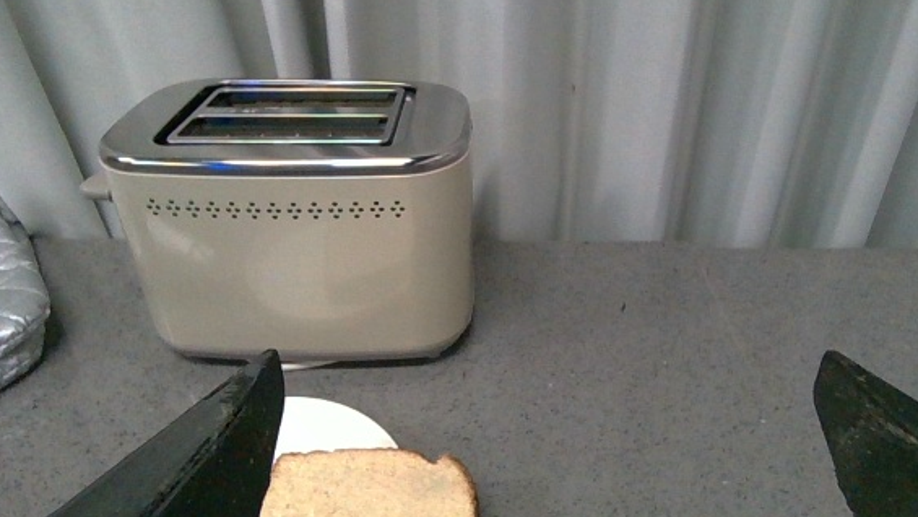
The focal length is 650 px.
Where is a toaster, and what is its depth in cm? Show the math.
Location: (296, 210)
Endpoints: (121, 221), (470, 221)
Size in pixels = 470 − 121 = 349 px
Physical size ≈ 23.7 cm
Distance = focal length × physical size ÷ size in pixels = 650 × 23.7 ÷ 349 = 44.1 cm
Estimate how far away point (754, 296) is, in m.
0.589
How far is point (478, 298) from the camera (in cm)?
58.2
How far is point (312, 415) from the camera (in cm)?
44.4
